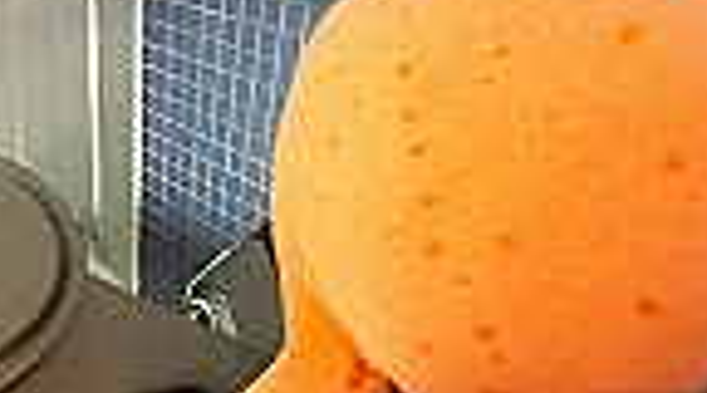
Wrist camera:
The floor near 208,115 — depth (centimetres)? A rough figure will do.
94
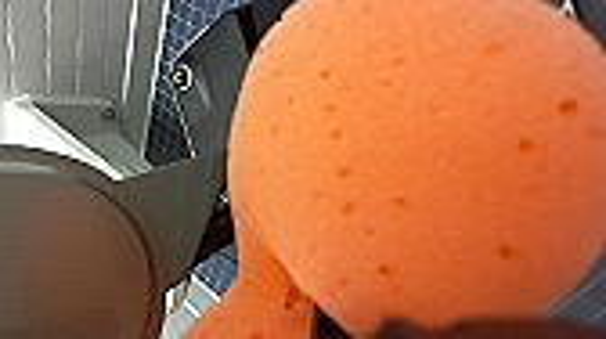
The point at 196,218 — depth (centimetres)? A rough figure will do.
21
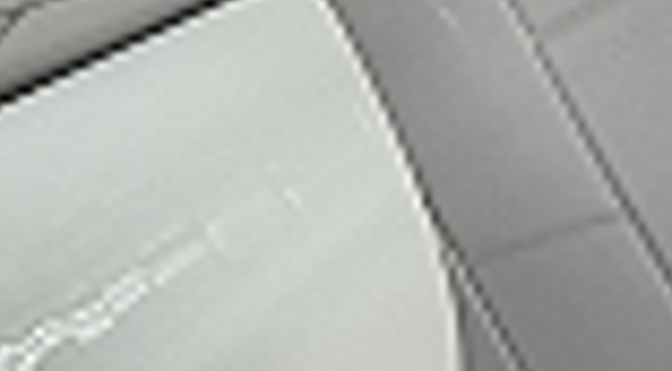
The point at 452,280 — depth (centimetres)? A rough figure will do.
38
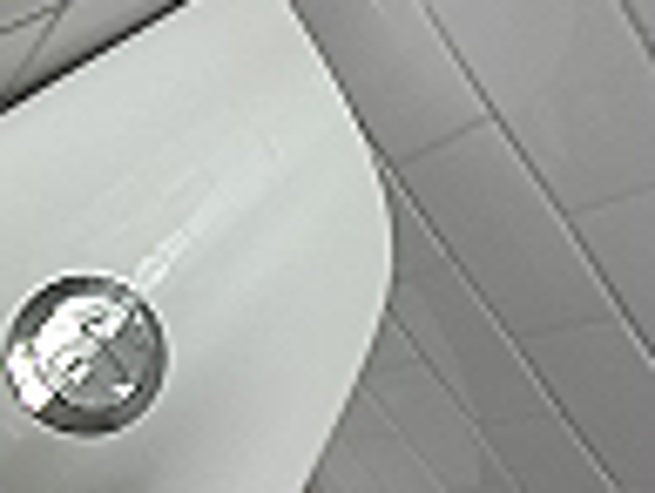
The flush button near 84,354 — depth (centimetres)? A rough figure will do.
21
